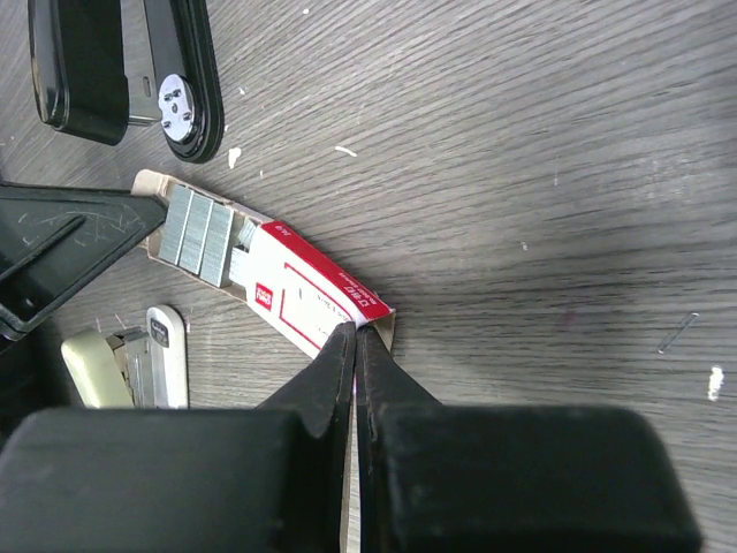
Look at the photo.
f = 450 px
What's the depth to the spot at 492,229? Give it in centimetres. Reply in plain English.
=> The spot at 492,229 has a depth from the camera of 13.1 centimeters.
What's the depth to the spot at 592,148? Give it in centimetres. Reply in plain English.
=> The spot at 592,148 has a depth from the camera of 11.0 centimeters.
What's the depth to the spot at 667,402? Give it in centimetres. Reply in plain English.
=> The spot at 667,402 has a depth from the camera of 11.1 centimeters.
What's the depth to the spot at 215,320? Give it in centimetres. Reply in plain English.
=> The spot at 215,320 has a depth from the camera of 23.4 centimeters.
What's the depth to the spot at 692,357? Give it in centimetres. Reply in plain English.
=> The spot at 692,357 has a depth from the camera of 10.6 centimeters.
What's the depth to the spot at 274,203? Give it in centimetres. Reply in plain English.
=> The spot at 274,203 has a depth from the camera of 18.7 centimeters.
